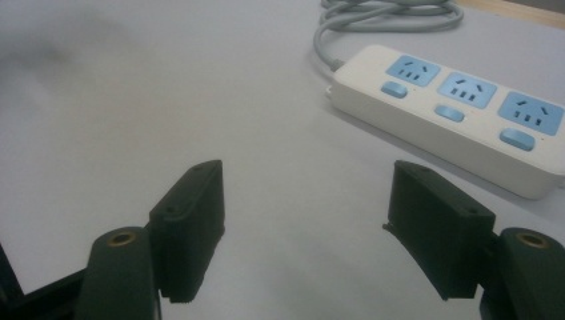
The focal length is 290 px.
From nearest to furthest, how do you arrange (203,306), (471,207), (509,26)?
(471,207) → (203,306) → (509,26)

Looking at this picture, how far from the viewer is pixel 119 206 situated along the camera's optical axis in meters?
0.20

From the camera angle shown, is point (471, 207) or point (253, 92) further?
point (253, 92)

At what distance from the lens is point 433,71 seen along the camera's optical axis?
0.23 metres

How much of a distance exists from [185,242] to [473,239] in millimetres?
67

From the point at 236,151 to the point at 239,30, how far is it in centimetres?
19.1

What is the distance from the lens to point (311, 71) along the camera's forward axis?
0.941ft

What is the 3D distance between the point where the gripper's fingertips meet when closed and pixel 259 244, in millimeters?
82

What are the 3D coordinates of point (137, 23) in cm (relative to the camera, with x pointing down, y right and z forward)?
(-17.3, -18.3, 36.5)

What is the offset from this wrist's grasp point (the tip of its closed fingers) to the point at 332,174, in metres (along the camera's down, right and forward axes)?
(0.004, 0.027, 0.095)

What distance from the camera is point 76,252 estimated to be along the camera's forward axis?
0.18 meters

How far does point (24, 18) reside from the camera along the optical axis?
385mm

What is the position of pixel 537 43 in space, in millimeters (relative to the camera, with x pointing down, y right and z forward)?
(-122, 267, 301)

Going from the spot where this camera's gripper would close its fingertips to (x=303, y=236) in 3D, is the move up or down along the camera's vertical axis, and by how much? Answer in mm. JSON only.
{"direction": "down", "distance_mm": 41}

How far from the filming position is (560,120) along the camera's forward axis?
189mm

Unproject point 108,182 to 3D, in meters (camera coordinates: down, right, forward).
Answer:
(0.016, -0.127, 0.212)

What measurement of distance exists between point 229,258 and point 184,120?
13.1 cm

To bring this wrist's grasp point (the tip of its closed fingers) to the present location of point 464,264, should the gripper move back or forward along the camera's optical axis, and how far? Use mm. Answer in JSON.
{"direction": "back", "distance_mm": 43}

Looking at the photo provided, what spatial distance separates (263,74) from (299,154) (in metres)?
0.11

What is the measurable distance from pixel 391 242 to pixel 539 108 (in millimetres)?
141

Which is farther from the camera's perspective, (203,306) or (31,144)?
(31,144)

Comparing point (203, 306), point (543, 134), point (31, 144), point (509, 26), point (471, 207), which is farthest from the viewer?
point (509, 26)

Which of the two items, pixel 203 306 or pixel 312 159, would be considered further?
pixel 312 159

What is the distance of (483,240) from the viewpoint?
68 millimetres

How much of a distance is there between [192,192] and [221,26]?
0.33m

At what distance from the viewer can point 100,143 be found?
237mm

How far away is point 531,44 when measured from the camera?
0.984ft
